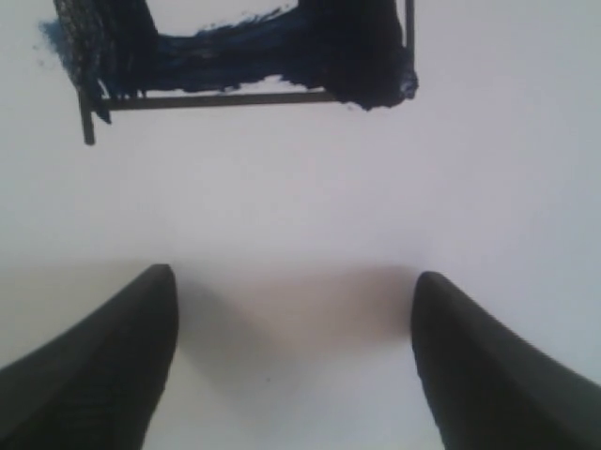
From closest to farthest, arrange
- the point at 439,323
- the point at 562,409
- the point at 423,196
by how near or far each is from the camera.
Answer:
the point at 562,409 < the point at 439,323 < the point at 423,196

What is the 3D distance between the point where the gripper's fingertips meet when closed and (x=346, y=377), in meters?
0.023

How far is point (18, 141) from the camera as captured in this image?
119 mm

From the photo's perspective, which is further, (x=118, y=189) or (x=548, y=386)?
(x=118, y=189)

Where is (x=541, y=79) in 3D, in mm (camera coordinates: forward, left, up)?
(121, -63, 33)

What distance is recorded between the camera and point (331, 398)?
0.130 metres

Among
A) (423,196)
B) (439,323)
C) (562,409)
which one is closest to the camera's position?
(562,409)

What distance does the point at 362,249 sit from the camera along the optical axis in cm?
12.6

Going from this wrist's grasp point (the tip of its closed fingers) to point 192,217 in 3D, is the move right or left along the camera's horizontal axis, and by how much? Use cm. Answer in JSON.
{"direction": "left", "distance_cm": 2.8}

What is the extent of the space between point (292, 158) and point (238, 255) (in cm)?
3.0

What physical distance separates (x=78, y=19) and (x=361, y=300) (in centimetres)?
10.3

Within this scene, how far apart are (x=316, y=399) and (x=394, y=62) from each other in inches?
3.71

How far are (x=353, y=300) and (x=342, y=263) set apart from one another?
0.035 ft

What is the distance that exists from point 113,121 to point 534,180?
0.112 meters

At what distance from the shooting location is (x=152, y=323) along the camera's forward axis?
102 mm

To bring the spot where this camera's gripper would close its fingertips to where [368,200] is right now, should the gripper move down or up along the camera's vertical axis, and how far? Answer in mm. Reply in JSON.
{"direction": "up", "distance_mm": 33}

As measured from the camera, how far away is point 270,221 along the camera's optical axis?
124mm

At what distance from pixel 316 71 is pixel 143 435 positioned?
94mm

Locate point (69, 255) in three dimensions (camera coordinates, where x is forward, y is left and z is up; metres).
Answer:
(0.123, 0.060, -0.013)

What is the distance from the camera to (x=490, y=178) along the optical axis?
0.124 metres

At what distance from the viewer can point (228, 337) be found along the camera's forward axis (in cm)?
12.7

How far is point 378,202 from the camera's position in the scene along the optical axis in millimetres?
124

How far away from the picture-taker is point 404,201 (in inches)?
4.89

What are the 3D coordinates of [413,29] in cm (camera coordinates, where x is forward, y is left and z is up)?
(11.9, -2.9, 4.5)

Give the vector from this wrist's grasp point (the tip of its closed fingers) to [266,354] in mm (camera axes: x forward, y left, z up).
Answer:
(8, 9, -10)

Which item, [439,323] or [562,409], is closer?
[562,409]

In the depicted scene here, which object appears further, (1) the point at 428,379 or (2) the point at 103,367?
(1) the point at 428,379
